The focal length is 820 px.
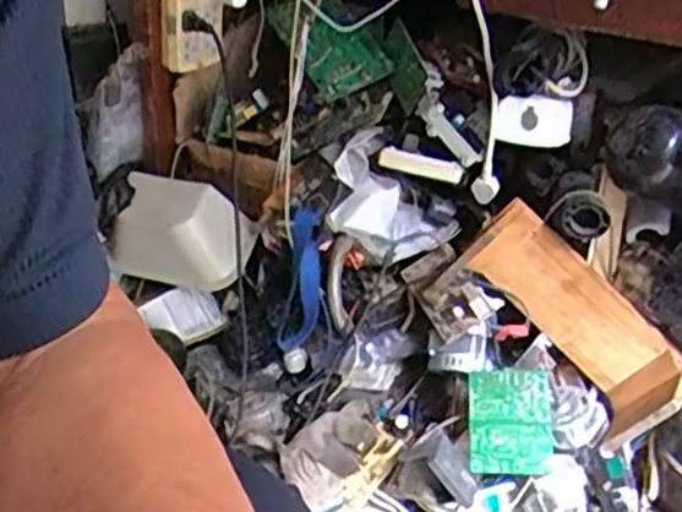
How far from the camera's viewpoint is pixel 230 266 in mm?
1061

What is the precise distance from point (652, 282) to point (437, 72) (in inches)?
14.75

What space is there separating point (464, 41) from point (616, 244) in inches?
12.67

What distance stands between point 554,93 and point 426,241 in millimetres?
261

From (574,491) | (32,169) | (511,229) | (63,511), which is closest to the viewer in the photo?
(63,511)

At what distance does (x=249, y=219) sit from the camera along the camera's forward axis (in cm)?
109.3

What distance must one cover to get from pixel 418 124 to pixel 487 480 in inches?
17.65

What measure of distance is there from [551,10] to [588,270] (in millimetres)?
320

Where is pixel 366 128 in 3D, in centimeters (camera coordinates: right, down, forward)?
(3.4, -16.9, 108.3)

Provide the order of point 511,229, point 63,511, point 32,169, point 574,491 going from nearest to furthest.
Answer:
point 63,511
point 32,169
point 574,491
point 511,229

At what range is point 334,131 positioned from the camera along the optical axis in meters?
1.088

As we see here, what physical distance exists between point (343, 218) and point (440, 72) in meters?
0.225

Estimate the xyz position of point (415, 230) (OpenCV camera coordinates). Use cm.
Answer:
(10.2, -3.4, 112.6)

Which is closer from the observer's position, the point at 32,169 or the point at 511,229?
the point at 32,169

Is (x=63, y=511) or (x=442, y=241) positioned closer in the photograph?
(x=63, y=511)

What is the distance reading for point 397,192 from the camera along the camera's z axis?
42.29 inches

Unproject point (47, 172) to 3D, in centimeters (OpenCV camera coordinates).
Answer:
(-11.0, -3.2, 30.2)

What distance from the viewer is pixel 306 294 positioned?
1.084 m

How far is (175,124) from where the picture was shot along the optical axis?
3.724 ft

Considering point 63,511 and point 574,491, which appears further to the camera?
point 574,491

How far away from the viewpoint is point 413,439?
1075 mm

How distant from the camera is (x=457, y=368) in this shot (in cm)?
104.2

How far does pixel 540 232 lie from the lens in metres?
1.050
